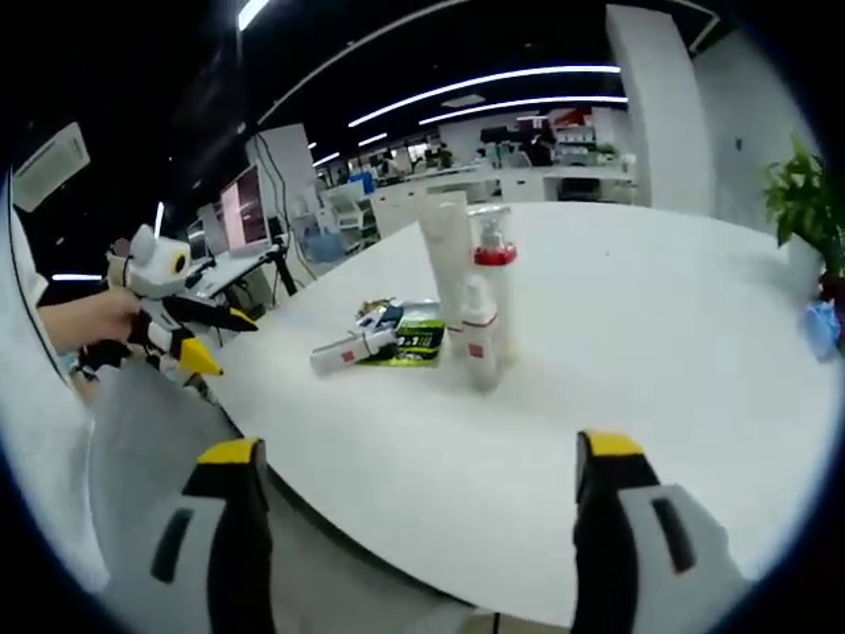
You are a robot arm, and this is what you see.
The depth of the small white bottle seen at 479,313 is 9.1 in.
Edge to edge, the small white bottle seen at 479,313 spans 1.1 in.
